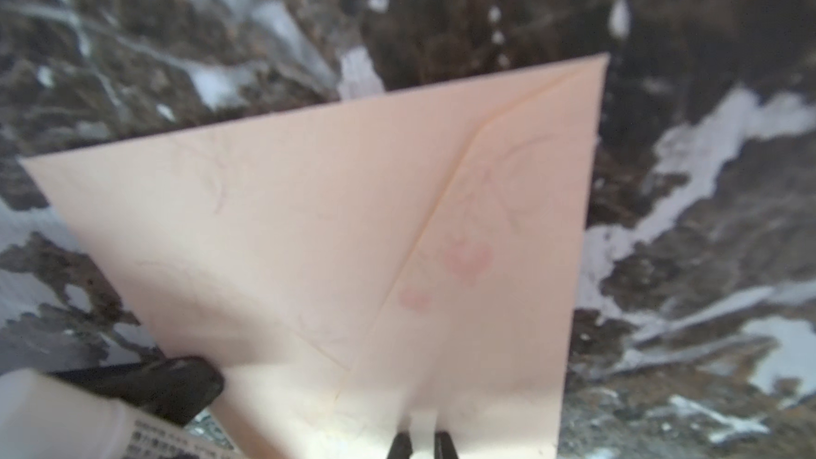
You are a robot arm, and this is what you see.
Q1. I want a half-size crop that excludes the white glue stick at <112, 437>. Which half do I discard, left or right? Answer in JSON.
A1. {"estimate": "left"}

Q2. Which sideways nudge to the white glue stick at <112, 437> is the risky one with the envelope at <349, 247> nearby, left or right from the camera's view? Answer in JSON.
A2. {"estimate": "right"}

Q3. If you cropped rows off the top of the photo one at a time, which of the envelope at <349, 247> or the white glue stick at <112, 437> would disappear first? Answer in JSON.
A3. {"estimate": "the envelope"}

